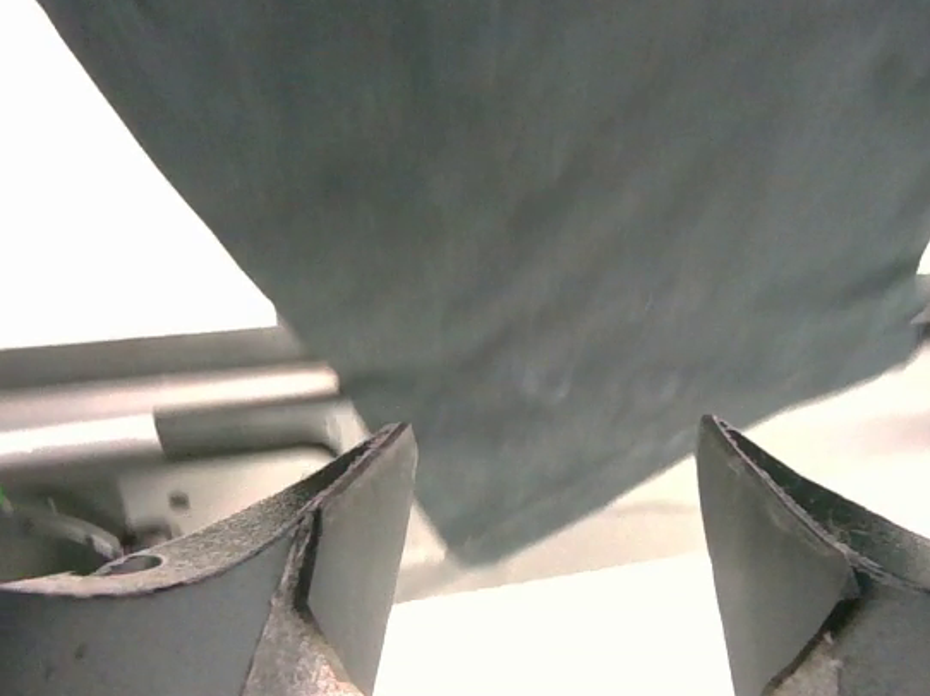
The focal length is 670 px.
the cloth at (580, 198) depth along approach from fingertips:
8 cm
